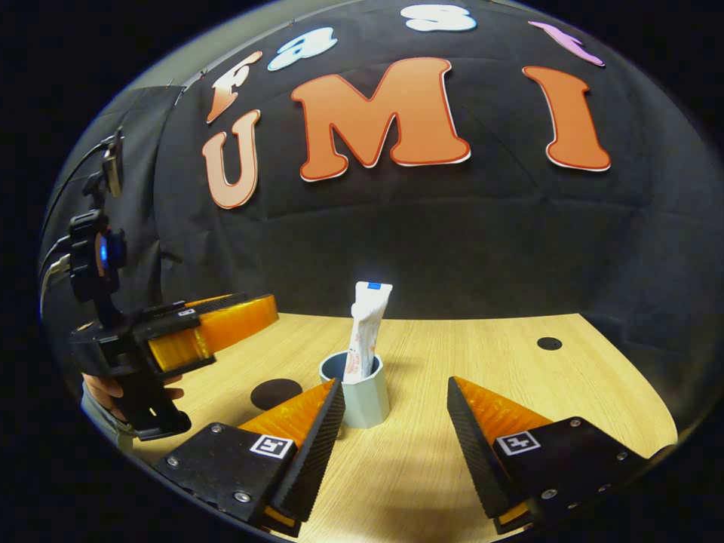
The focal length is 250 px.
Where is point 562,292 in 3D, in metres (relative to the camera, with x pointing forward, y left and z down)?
(0.425, -0.473, 0.053)

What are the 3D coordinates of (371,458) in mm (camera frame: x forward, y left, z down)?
(207, -2, 253)

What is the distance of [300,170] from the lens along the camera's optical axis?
1.800ft

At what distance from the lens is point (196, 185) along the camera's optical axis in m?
0.71

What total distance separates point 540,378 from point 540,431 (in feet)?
1.09

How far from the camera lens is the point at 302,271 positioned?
0.67 metres

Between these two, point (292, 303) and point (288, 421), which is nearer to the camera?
point (288, 421)

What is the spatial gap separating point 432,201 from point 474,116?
0.24 m

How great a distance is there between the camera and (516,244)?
0.44 meters

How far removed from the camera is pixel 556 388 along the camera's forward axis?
9.36 inches

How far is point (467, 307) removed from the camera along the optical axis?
0.54 meters

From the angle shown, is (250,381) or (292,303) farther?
(292,303)

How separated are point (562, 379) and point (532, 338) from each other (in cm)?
14.9

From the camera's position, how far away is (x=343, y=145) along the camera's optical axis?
48.4 centimetres

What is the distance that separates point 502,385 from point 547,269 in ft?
1.06

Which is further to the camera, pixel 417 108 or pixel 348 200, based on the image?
pixel 348 200

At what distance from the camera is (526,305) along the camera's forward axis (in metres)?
0.48

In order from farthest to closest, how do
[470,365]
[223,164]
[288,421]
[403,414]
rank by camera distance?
[223,164] → [470,365] → [403,414] → [288,421]

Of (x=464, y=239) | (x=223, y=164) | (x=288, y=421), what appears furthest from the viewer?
(x=223, y=164)

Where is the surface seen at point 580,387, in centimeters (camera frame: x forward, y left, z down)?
(21.5, -33.5, 20.8)

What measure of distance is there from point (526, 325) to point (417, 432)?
0.39 metres

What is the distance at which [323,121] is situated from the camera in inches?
18.55

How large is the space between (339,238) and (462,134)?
0.39 metres
